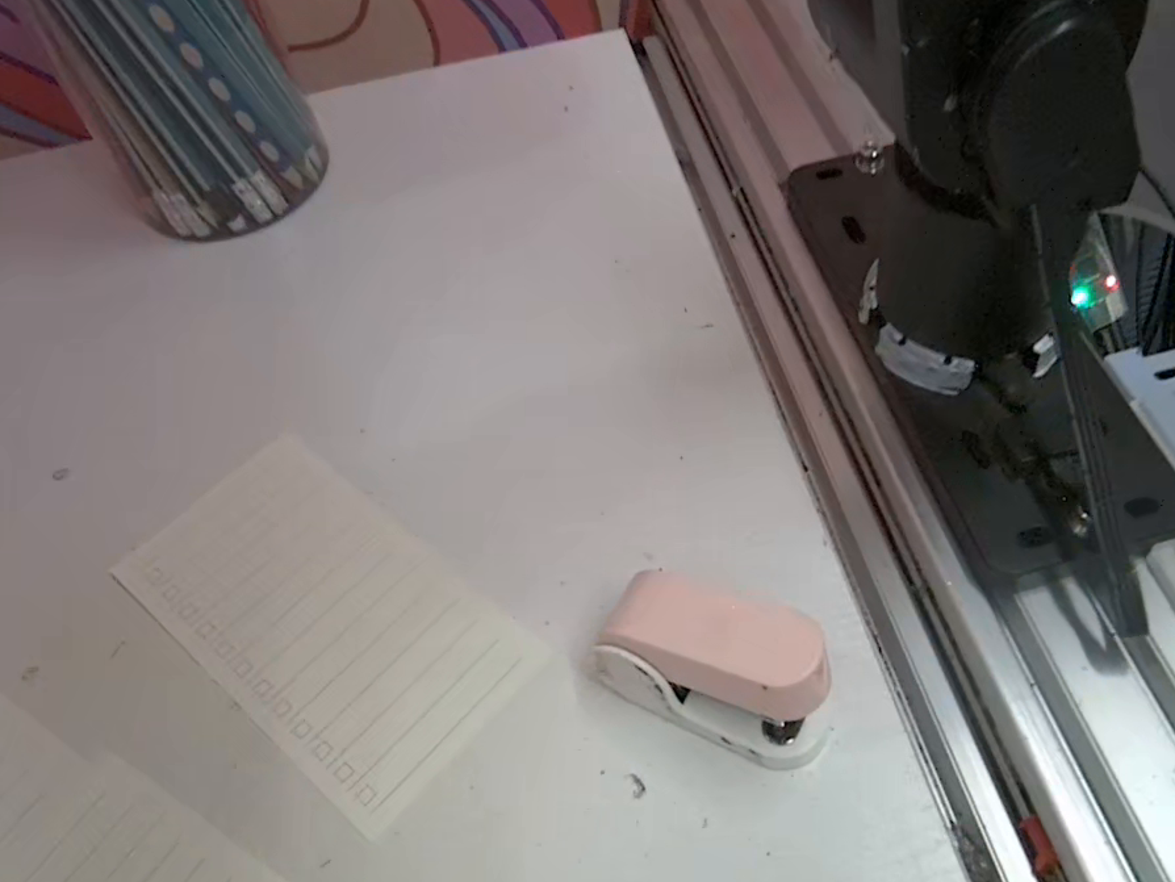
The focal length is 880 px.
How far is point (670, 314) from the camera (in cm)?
33.8
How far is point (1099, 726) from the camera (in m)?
0.24
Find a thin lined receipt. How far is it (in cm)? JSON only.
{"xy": [321, 614], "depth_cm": 27.6}
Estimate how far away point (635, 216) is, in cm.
37.0
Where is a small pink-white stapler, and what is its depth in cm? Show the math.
Location: (707, 659)
Edge pixels: (616, 609), (821, 707)
Size in pixels = √((821 - 616)² + (707 - 609)²) = 227 px
Real size ≈ 5.9 cm
Depth = focal length · real size / size in pixels = 880 · 5.9 / 227 = 22.9 cm
